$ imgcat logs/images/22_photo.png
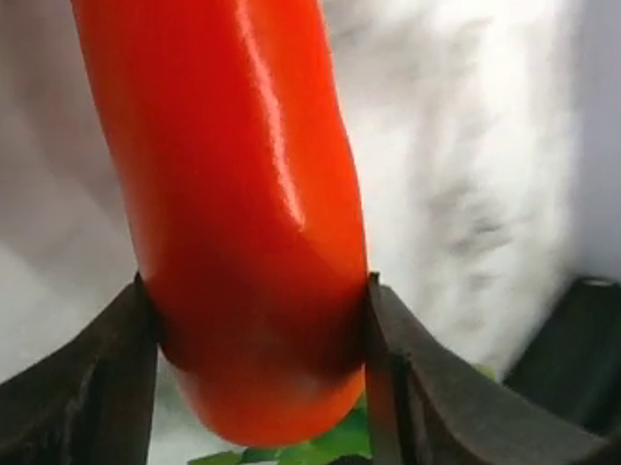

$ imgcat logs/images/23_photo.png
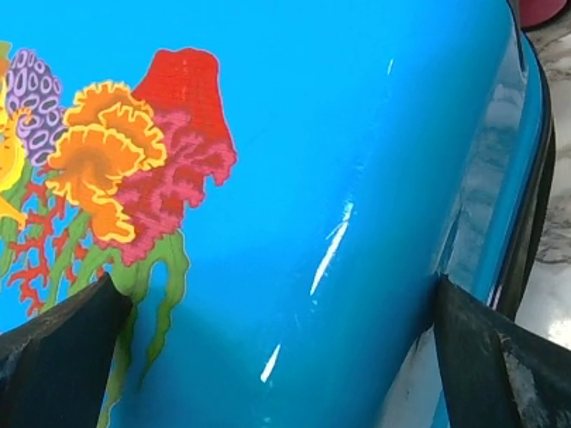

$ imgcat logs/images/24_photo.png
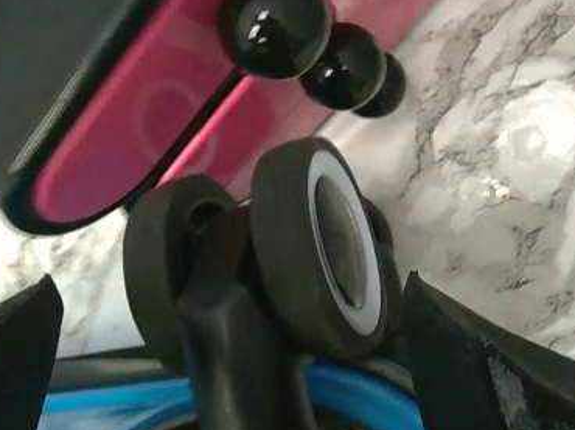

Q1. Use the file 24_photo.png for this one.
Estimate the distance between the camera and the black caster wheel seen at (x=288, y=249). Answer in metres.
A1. 0.143 m

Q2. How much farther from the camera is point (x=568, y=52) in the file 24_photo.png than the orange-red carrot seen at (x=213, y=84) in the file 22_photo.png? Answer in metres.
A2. 0.165 m

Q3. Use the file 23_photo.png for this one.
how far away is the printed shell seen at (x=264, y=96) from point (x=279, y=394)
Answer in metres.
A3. 0.073 m

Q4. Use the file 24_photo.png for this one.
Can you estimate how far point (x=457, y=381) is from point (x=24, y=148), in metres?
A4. 0.121 m

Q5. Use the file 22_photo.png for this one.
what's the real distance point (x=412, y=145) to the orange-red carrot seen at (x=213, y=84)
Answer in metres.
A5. 0.173 m

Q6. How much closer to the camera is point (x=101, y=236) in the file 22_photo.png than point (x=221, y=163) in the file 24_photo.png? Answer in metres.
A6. 0.065 m

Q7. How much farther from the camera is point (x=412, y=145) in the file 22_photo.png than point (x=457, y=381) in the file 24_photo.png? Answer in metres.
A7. 0.164 m

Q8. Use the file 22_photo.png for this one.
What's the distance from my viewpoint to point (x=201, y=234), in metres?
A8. 0.123 m

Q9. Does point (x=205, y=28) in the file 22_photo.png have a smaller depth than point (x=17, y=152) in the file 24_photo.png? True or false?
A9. True

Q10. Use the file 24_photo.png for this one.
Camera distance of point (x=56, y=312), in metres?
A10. 0.146 m

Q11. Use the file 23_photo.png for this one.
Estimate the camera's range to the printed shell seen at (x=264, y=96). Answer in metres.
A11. 0.143 m

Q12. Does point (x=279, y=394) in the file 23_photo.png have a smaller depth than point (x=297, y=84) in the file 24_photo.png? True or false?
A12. True

